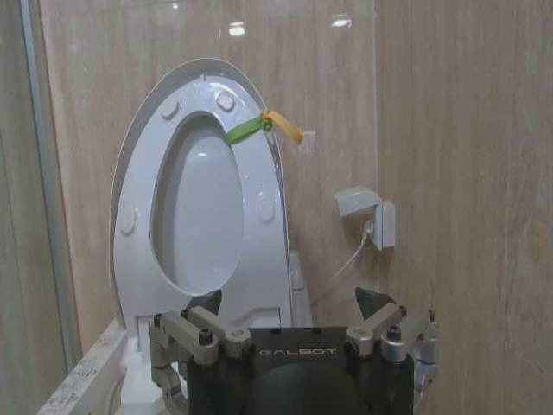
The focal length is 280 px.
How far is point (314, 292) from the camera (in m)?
0.940
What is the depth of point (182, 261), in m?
0.643
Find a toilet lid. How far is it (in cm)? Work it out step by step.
Pixel: (199, 224)
Endpoints: (111, 199), (282, 189)
Apparent size = √((282 - 111)² + (199 - 189)²) = 171 px
True size ≈ 37.1 cm
Distance = focal length · true size / apparent size = 280 · 37.1 / 171 = 60.7 cm
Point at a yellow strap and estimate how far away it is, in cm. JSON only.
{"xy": [282, 123], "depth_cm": 57.3}
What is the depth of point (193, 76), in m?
0.660
